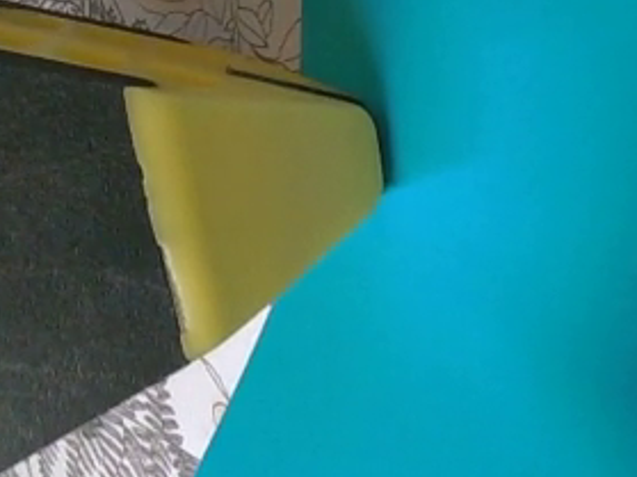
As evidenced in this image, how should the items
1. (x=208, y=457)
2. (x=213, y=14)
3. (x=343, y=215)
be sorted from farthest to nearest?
(x=208, y=457)
(x=213, y=14)
(x=343, y=215)

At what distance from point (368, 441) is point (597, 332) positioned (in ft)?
0.17

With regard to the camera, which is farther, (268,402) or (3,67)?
(268,402)

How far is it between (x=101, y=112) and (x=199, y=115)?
0.01 meters

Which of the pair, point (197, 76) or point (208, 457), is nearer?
point (197, 76)

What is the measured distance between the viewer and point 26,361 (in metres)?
0.11

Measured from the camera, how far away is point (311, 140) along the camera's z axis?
0.12 metres

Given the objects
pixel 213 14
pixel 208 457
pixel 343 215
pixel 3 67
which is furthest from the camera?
pixel 208 457

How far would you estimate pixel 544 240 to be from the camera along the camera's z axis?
113 millimetres

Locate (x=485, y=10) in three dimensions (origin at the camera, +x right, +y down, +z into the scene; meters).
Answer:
(0.021, -0.029, 0.113)

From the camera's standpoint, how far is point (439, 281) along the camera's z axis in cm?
12.9

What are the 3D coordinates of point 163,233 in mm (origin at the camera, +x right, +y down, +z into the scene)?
(-18, -1, 110)

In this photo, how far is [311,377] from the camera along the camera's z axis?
15.8 centimetres

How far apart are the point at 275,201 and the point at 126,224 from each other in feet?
0.06

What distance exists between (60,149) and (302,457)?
0.08 metres

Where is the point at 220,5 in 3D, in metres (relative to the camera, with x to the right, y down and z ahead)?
(-0.017, -0.041, 0.158)

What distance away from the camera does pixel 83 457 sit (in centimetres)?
25.6

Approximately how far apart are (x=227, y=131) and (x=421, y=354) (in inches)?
1.88

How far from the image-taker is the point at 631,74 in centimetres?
9.8

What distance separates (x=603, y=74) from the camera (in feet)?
0.33

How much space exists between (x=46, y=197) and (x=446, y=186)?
5.3cm

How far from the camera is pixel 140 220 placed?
109 mm

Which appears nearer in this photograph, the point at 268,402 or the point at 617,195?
the point at 617,195
